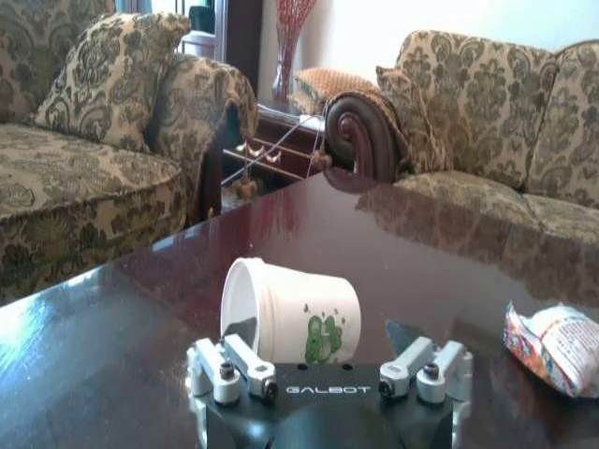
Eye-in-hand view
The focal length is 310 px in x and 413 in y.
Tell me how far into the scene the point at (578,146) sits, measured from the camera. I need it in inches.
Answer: Around 53.7in
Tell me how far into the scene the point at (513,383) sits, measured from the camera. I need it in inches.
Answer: Around 10.9in
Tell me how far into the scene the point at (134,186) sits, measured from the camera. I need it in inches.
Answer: Around 28.5in
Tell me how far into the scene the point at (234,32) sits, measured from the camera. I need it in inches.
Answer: Around 83.3in
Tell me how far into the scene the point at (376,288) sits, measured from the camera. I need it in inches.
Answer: Around 14.8in
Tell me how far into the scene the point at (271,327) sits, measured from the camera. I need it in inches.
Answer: Around 7.6in
